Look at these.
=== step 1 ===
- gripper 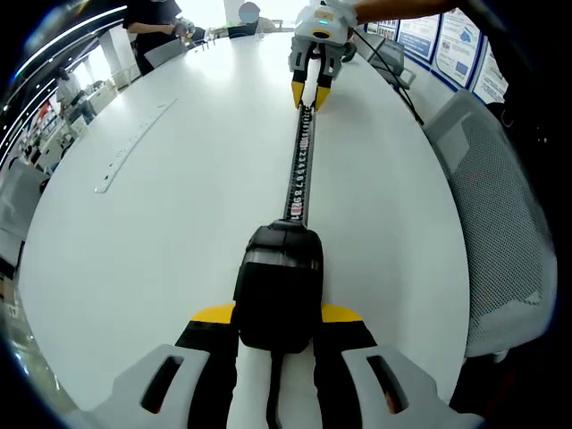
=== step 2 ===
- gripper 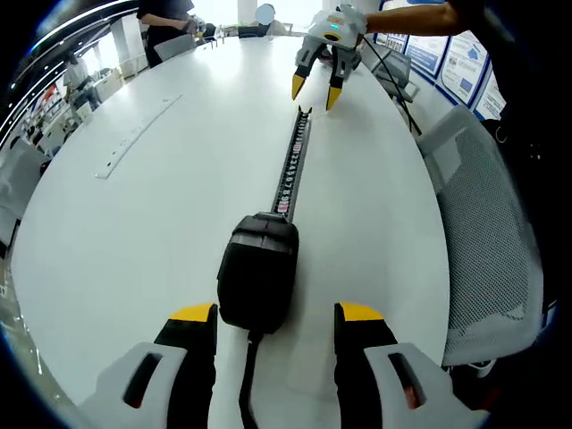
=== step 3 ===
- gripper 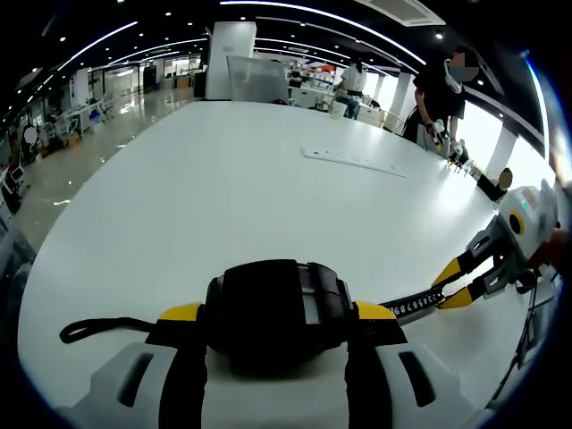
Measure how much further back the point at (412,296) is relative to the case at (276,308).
0.098m

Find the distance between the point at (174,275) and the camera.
0.164m

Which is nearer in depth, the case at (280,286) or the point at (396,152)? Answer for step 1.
the case at (280,286)

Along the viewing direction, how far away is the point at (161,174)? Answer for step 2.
0.241m

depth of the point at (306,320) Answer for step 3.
0.068m

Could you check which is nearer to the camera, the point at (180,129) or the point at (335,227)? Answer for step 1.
the point at (335,227)

